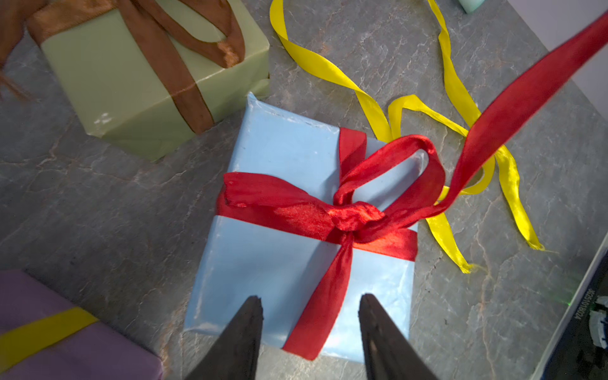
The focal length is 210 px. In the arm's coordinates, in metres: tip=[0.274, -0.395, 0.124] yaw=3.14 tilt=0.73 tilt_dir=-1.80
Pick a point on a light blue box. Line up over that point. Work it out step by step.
Light blue box: at (279, 269)
Going straight down, the gripper lands at: (298, 295)
Offset right in the picture ≈ -0.011 m
Offset up in the picture ≈ 0.013 m
Picture right, in the arm's axes = (cos(yaw), sin(yaw)) = (cos(3.14), sin(3.14)) = (-1.000, 0.002)
Picture up, in the arm's axes = (-sin(yaw), cos(yaw)) = (-0.002, -1.000)
Move = offset right × picture right + offset up × picture up = -0.011 × (-1.000, 0.002) + 0.013 × (-0.002, -1.000) = (0.011, -0.013) m
Goal = tip + move = (0.274, -0.395) + (0.011, -0.013) = (0.285, -0.408) m
Distance to move = √(0.011² + (-0.013)²) = 0.017 m
Lined up before the move (within 0.02 m)? 0.017 < 0.02, so yes
